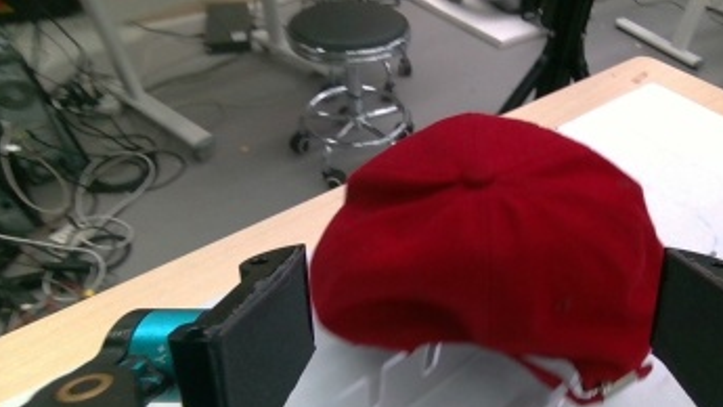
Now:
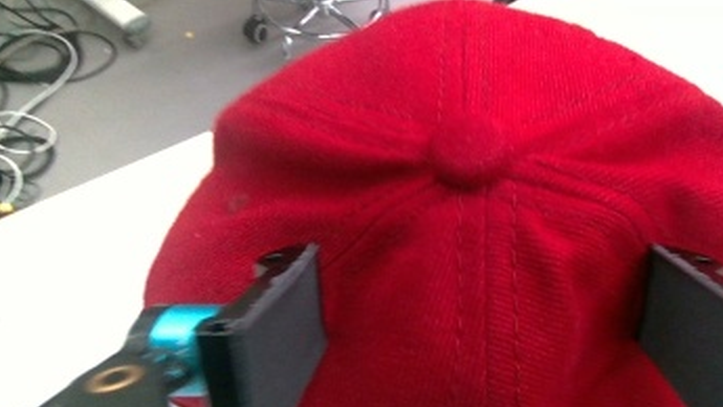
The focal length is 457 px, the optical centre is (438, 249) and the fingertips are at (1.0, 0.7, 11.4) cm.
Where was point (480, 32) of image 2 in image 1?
[482, 128]
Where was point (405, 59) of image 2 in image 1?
[446, 142]
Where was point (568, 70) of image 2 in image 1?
[522, 142]
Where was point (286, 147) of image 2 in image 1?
[391, 184]
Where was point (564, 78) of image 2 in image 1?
[520, 145]
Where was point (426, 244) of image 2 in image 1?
[460, 210]
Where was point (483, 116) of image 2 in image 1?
[484, 161]
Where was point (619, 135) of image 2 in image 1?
[546, 165]
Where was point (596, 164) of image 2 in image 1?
[537, 177]
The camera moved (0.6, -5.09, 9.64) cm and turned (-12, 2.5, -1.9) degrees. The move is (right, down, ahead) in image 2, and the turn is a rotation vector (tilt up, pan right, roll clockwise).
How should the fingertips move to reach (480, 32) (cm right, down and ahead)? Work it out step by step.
In image 1: (482, 128)
Lens distortion: small, but the shift is too small to rely on once the turn is undone
Depth ≈ 13.0 cm
Right of the camera = (x - centre x) × depth / focal length = (480 - 438) × 13.0 / 457 = 1.2 cm
Down from the camera = (y - centre y) × depth / focal length = (32 - 249) × 13.0 / 457 = -6.2 cm
From the fingertips = (right, down, depth) - fingertips = (1.2, -6.2, 13.0) - (1.0, 0.7, 11.4) = (0.2, -6.9, 1.6) cm
Between the fingers? no
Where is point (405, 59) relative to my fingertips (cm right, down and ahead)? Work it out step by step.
In image 1: (446, 142)
Lens distortion: small
Corrected for the turn = (446, 142) rotated by (12, -2.5, 1.9) degrees = (431, 34)
Disparity in x = 431 - 405 = 26 px
Pixels from centre = 431 - 438 = -7 px
Depth = (focal length × move right - pixels from centre × move ahead) / disparity = (457 × 0.6 - (-7) × 9.64) / 26 = (274.2 - (-67.48)) / 26 = 341.68 / 26 = 13.1 cm
Right of the camera = (x - centre x) × depth / focal length = (405 - 438) × 13.1 / 457 = -0.9 cm
Down from the camera = (y - centre y) × depth / focal length = (59 - 249) × 13.1 / 457 = -5.4 cm
From the fingertips = (right, down, depth) - fingertips = (-0.9, -5.4, 13.1) - (1.0, 0.7, 11.4) = (-1.9, -6.1, 1.7) cm
Between the fingers? no
